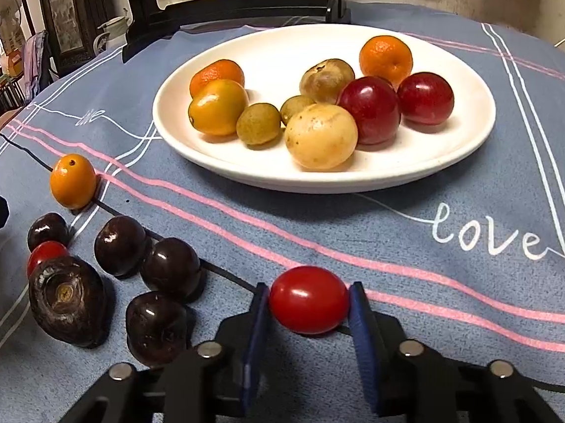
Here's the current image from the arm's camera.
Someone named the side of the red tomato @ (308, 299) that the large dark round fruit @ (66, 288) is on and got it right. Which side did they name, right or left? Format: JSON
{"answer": "left"}
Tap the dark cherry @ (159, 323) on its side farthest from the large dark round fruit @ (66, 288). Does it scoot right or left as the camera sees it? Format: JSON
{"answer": "left"}
